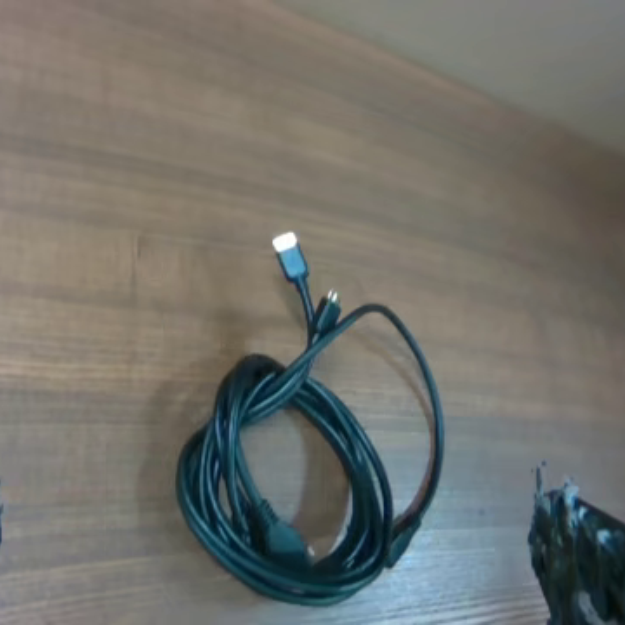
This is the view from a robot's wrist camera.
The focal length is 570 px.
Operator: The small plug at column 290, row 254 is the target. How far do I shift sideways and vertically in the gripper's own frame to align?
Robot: 1.0 cm right, then 4.6 cm down
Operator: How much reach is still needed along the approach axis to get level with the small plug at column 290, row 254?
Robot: 25.3 cm
